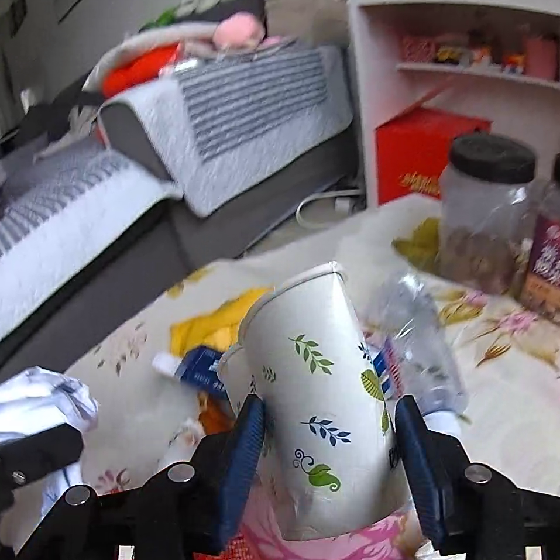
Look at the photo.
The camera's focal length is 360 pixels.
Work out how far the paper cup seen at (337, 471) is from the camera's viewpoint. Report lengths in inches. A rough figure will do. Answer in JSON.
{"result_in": 4}
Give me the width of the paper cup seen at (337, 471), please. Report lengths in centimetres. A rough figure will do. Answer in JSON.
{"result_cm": 4}
